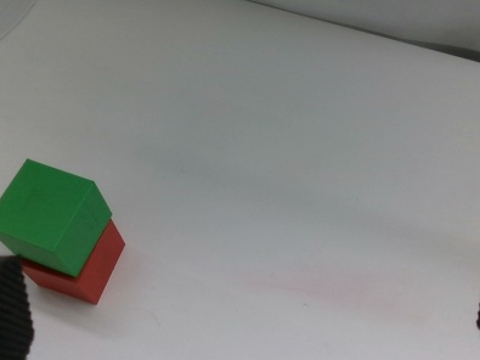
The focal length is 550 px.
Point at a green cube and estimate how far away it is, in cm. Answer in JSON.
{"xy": [49, 218], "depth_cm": 33.2}
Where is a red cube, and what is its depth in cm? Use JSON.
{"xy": [84, 287], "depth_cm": 38.2}
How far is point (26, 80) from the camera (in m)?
0.529
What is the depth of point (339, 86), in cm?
51.3
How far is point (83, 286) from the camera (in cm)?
37.9
